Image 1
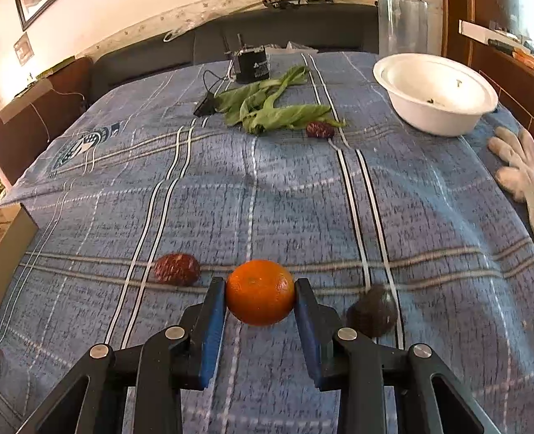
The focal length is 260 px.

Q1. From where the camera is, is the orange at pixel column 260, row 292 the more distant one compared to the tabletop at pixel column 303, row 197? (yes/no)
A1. No.

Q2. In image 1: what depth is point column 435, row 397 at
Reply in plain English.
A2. The depth is 1.9 inches.

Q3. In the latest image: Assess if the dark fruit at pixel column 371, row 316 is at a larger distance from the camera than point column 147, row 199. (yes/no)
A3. No.

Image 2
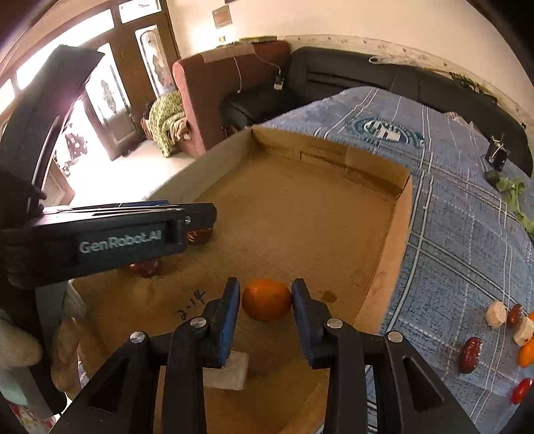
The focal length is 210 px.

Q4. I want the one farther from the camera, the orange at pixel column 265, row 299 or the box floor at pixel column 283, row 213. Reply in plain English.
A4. Looks like the box floor.

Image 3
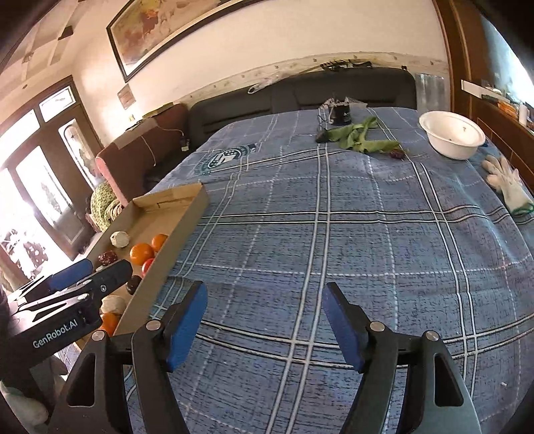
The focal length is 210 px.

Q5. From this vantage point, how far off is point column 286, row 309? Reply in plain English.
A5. 6.6 inches, roughly.

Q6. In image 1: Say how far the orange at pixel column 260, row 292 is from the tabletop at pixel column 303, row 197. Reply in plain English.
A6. 3.6 inches or so.

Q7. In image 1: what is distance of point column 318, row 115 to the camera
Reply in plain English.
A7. Looks like 9.6 inches.

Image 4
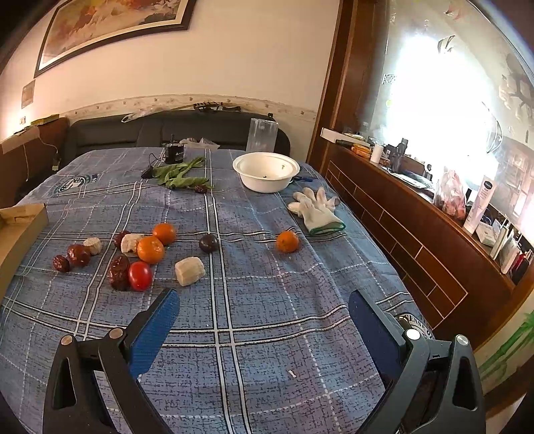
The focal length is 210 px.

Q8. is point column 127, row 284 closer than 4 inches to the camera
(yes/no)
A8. No.

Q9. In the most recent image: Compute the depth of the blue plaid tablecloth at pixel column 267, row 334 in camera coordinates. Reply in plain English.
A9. About 7.1 inches from the camera.

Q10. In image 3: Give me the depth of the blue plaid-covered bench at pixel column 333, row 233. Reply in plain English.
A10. Roughly 8.4 inches.

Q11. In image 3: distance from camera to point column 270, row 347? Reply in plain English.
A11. Approximately 5.8 inches.

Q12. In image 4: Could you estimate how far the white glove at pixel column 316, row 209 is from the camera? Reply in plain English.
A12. The white glove at pixel column 316, row 209 sits about 14.5 inches away.

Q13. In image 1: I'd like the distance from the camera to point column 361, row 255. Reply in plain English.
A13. Approximately 5.6 inches.

